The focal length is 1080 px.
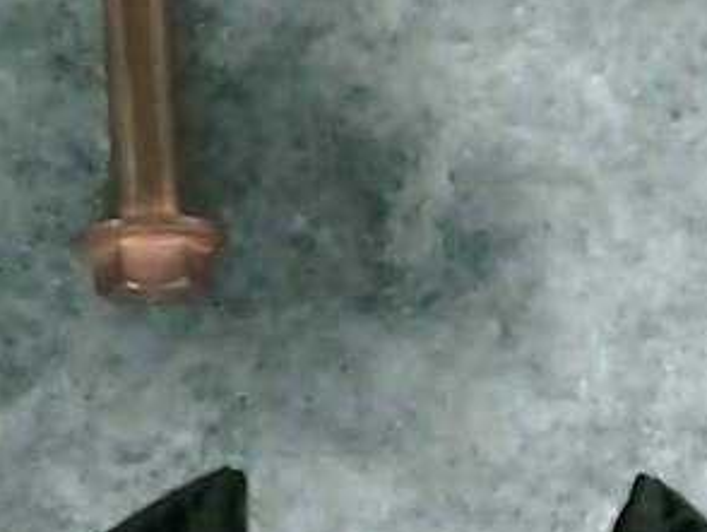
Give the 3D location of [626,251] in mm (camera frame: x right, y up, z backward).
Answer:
(40, 2, -161)

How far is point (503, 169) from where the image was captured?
0.524 ft

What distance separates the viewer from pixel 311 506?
153 mm

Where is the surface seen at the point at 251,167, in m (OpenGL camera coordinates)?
(-0.015, 0.014, -0.156)

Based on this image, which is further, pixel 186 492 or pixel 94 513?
pixel 94 513

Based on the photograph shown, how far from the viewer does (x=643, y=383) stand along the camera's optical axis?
160 millimetres

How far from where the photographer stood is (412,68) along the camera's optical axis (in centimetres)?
15.9

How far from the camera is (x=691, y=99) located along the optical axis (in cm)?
16.4

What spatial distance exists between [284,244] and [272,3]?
0.114ft

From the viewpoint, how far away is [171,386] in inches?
5.98

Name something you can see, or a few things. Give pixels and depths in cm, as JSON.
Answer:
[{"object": "copper bolt", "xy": [138, 56], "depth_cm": 14.8}]

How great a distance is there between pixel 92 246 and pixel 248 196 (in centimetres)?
2.5

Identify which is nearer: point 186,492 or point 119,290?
point 186,492

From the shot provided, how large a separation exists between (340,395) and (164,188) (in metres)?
0.04

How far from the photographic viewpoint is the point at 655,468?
159 millimetres

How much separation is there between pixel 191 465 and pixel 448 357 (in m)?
0.04

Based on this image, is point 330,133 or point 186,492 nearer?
point 186,492

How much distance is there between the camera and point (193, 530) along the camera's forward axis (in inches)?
4.52
